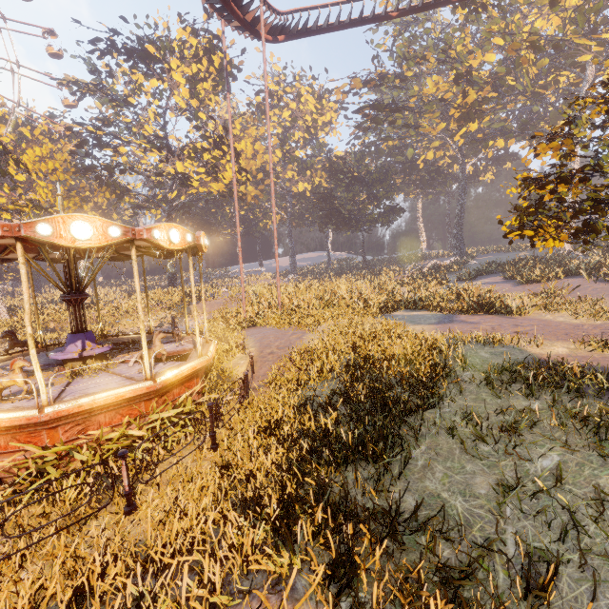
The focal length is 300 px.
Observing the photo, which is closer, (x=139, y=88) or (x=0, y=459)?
(x=0, y=459)

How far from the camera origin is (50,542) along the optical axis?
200 inches

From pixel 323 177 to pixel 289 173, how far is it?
26.3 ft

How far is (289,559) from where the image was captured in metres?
3.30

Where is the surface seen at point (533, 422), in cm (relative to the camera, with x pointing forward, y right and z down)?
(529, 397, 206)

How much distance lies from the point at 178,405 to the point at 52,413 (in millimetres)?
2797

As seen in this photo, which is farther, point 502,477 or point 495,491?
point 502,477

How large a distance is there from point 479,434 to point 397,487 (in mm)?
1763

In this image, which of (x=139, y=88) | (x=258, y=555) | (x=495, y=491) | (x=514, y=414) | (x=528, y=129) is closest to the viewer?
(x=258, y=555)

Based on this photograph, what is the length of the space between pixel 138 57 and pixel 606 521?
142 ft

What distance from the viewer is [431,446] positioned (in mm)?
5484

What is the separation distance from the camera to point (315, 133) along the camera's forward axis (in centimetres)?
5694

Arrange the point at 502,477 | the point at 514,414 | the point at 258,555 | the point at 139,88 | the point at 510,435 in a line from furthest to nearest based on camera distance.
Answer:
1. the point at 139,88
2. the point at 514,414
3. the point at 510,435
4. the point at 502,477
5. the point at 258,555

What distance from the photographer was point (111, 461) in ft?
21.9

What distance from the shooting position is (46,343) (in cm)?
1125

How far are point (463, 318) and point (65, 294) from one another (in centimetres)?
1478

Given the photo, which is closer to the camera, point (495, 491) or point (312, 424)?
point (495, 491)

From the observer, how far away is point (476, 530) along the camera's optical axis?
12.9ft

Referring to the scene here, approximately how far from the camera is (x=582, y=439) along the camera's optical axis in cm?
463

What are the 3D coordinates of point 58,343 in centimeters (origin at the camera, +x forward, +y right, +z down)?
(1152, -931, 149)

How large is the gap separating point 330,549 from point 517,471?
3.03 m

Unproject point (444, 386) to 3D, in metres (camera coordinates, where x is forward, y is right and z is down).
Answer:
(6.66, 3.07, 1.80)

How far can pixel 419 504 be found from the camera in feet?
12.8
